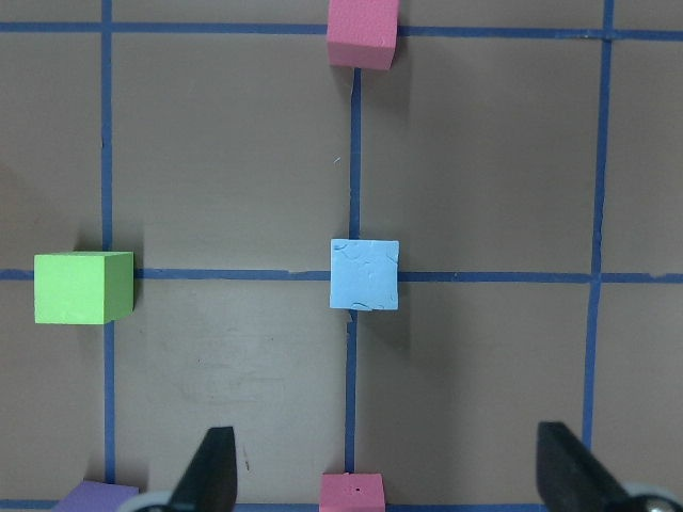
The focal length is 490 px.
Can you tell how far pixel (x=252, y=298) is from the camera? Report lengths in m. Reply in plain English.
Pixel (x=252, y=298) has a depth from the camera of 0.489 metres.
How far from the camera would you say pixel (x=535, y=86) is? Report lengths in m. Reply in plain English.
Pixel (x=535, y=86) lies at roughly 0.480 metres from the camera.
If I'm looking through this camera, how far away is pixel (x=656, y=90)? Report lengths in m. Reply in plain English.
Pixel (x=656, y=90) is at a depth of 0.481 metres.
